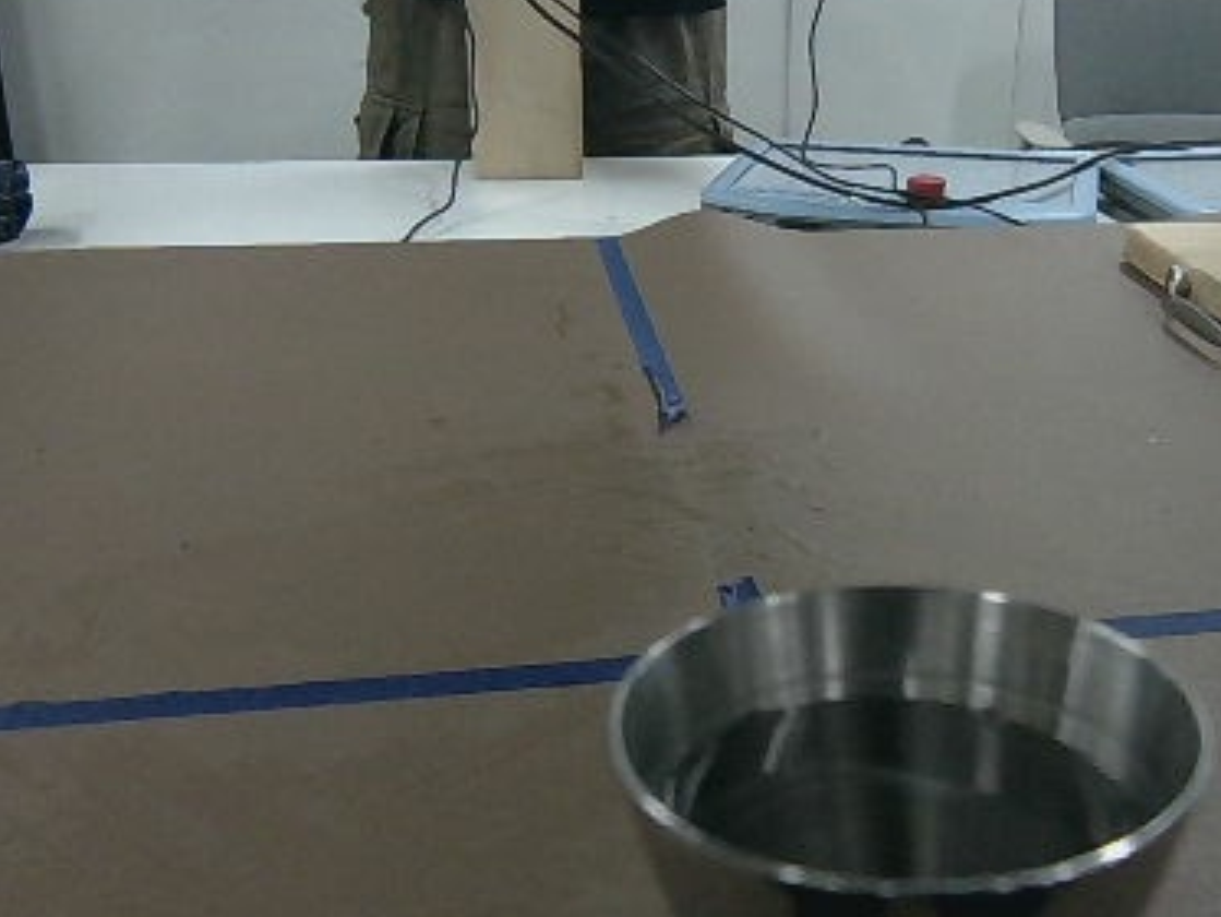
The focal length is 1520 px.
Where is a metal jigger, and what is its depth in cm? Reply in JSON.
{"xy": [914, 800], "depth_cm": 19.1}
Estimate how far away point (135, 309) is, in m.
0.61
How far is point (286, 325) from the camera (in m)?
0.59
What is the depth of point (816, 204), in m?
1.12
